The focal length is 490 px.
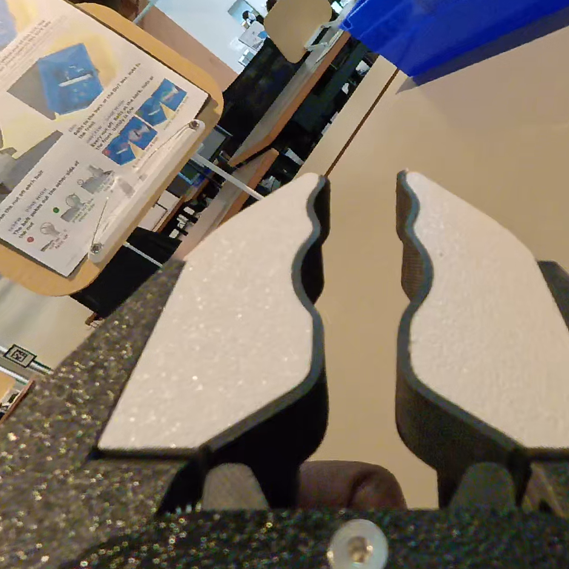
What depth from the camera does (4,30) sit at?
0.642m

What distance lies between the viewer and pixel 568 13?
300 mm

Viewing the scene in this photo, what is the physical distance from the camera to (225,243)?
0.339 feet

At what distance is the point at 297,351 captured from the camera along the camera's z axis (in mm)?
80

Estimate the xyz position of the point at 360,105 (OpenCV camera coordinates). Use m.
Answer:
(0.114, -0.262, 0.670)

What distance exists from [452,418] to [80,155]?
0.645m

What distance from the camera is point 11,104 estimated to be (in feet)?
2.057

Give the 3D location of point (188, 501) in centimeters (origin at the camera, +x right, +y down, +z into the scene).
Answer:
(-1.1, 2.7, 6.9)

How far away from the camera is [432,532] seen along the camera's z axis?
0.054 m

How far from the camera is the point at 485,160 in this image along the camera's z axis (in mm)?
289

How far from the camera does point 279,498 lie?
211 millimetres

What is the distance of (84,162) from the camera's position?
628 millimetres

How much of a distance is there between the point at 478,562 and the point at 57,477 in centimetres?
5.0

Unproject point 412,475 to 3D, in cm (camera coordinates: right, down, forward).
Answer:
(5.4, 7.6, 20.4)
